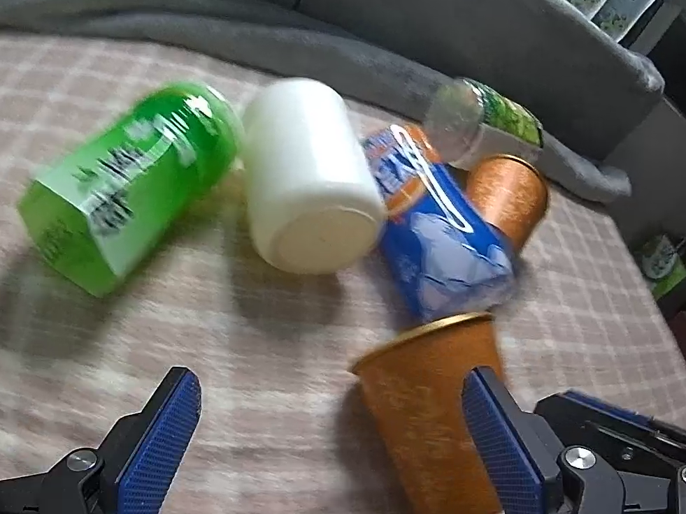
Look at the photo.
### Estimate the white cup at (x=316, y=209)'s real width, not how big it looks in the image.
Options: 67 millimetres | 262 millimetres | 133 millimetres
67 millimetres

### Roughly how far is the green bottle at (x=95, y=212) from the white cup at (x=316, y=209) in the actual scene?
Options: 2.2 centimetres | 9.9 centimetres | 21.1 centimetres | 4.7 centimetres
9.9 centimetres

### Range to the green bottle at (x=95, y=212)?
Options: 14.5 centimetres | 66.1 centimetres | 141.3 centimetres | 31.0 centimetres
14.5 centimetres

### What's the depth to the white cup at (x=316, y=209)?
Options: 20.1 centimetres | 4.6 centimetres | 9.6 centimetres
20.1 centimetres

